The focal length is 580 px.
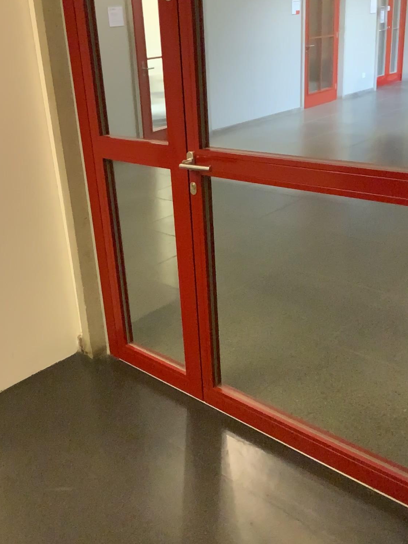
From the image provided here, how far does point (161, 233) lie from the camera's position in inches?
127

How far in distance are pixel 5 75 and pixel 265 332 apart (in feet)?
5.69

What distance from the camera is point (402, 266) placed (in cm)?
368

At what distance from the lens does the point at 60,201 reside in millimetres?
2613

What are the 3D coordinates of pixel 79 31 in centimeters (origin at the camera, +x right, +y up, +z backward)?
(-50, 97, -230)

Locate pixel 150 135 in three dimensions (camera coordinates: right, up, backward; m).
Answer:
(-0.25, 0.64, -2.70)

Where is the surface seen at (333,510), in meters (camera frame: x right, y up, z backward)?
(0.42, -0.77, -1.93)

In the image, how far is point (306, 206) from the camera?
4835 mm

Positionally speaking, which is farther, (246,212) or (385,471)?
(246,212)

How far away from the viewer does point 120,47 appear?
2670 mm

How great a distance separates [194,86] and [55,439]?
1.46 metres

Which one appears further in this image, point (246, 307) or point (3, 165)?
point (246, 307)

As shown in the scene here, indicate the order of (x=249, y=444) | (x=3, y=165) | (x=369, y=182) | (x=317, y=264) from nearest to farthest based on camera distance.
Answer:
(x=369, y=182) < (x=249, y=444) < (x=3, y=165) < (x=317, y=264)

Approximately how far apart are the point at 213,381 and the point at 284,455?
1.79ft

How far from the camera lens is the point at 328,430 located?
7.44 ft

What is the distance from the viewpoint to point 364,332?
9.76ft

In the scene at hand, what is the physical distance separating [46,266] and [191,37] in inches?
51.0

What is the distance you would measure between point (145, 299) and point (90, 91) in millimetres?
1307

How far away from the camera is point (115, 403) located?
2.52 metres

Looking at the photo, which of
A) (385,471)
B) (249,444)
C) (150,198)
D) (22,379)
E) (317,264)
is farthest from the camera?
(317,264)

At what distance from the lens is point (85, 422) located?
240 cm

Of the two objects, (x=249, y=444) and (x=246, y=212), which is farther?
(x=246, y=212)

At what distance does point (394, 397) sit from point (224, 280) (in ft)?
4.64
